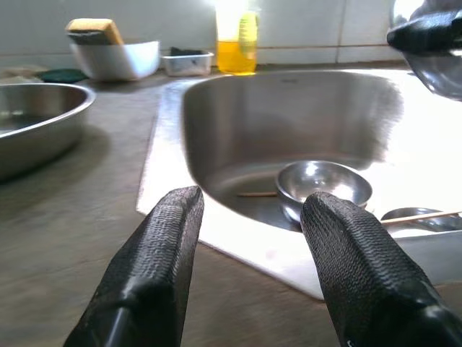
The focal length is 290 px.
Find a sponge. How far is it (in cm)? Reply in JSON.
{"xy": [96, 31], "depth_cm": 39.9}
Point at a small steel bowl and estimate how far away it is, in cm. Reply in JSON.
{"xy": [324, 184], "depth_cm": 48.3}
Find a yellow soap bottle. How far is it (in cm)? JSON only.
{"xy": [237, 40], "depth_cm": 48.5}
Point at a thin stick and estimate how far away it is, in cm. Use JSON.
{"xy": [416, 217], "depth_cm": 42.5}
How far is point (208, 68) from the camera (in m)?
0.49
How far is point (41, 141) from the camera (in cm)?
18.8
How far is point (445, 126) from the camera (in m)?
0.47
